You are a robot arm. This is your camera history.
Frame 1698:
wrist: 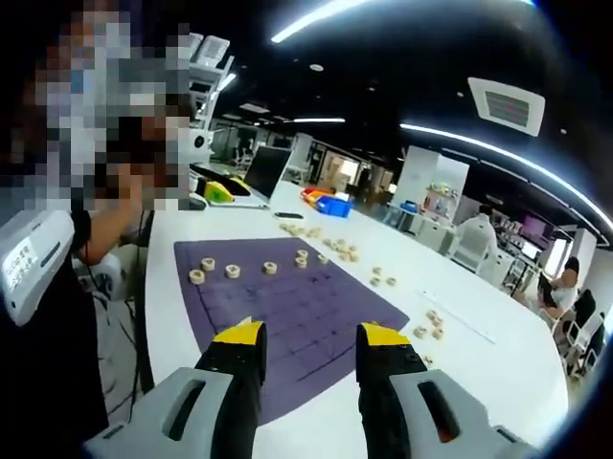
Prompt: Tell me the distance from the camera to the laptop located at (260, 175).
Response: 0.917 m

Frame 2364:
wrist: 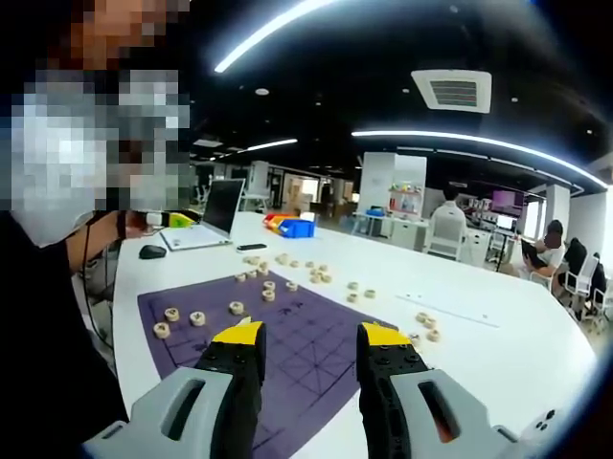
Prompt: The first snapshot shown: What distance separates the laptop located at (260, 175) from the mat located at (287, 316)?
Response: 0.770 m

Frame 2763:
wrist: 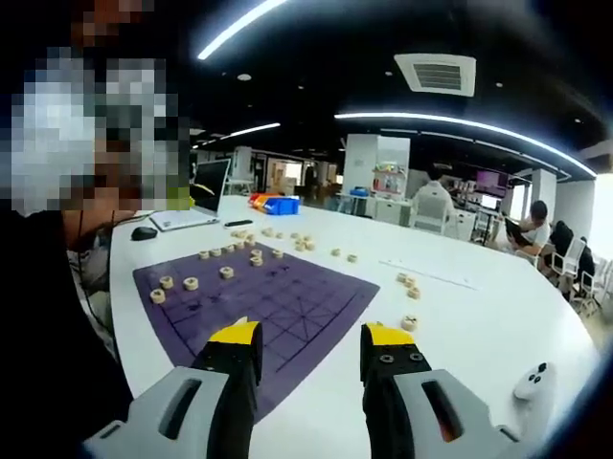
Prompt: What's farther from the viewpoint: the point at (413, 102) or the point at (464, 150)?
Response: the point at (464, 150)

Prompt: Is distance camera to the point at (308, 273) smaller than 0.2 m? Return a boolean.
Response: false

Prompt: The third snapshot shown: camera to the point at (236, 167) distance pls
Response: 5.074 m

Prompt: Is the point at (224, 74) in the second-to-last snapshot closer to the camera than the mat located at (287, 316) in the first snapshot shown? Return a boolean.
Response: false

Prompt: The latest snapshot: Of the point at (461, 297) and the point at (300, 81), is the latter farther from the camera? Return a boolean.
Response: true

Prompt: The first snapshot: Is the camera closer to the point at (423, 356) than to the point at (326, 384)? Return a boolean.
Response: false

